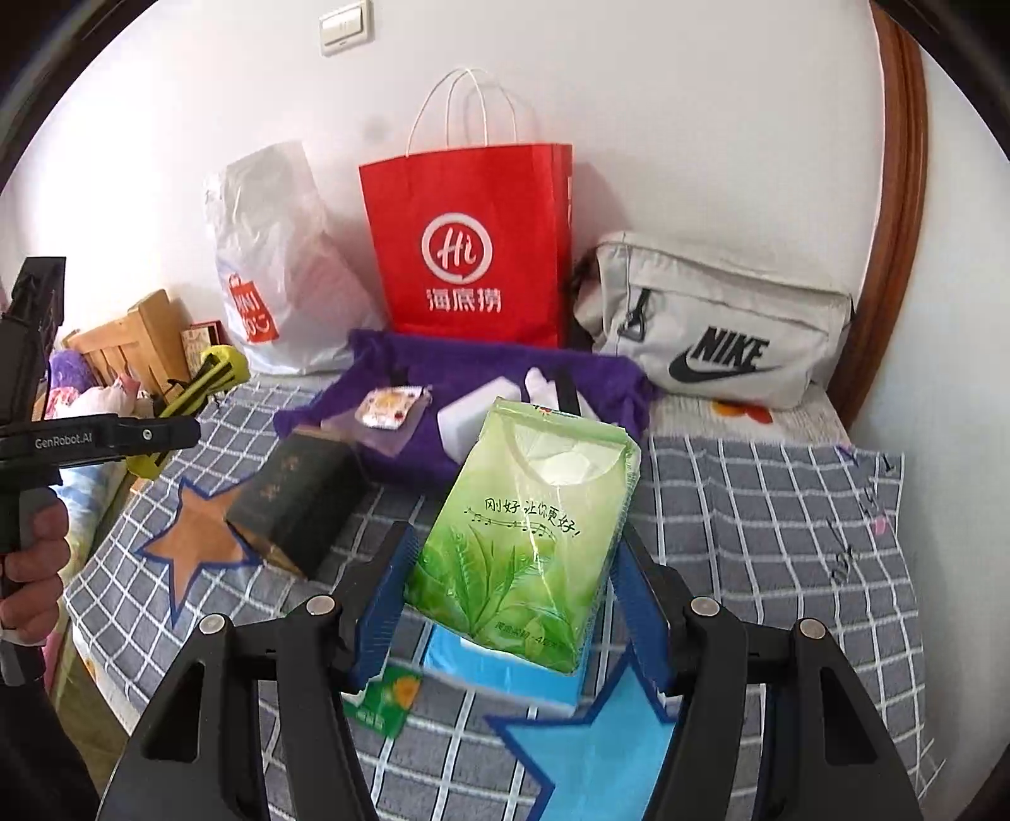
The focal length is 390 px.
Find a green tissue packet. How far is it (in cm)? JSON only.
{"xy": [513, 563], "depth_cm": 9.8}
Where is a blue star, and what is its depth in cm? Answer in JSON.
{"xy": [601, 751], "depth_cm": 17.7}
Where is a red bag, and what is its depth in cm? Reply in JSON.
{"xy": [471, 229], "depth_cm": 38.7}
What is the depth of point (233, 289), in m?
0.395
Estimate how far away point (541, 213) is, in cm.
36.1
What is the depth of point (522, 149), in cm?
32.0
